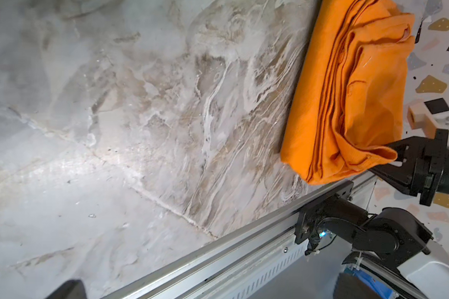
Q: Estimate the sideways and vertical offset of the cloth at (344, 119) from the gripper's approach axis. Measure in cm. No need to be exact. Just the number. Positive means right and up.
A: [+17, -4]
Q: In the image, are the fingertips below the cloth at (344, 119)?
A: yes
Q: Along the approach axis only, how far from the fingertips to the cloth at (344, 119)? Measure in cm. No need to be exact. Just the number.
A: 25
